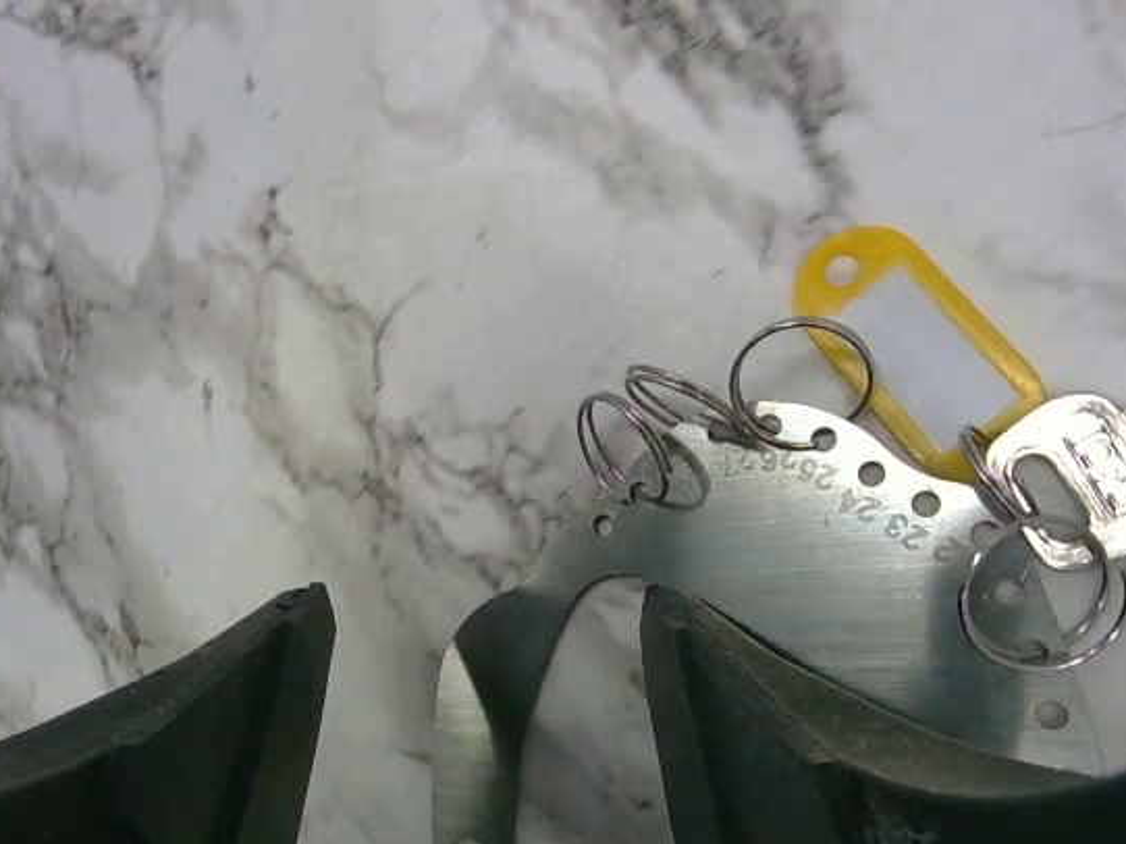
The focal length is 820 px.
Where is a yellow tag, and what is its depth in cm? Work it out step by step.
Pixel: (915, 333)
Edges: (817, 247), (993, 435)
Size in pixels = sqrt((993 - 817)**2 + (435 - 247)**2) = 258 px
Real size ~ 4.4 cm
Distance from the camera = focal length * real size / size in pixels = 820 * 4.4 / 258 = 14.0 cm
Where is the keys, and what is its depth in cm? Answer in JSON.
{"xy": [1085, 475], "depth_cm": 12.3}
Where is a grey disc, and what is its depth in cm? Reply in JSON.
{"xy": [800, 562], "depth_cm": 14.1}
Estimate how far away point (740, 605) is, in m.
0.15
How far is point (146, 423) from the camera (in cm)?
22.4
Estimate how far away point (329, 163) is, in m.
0.20
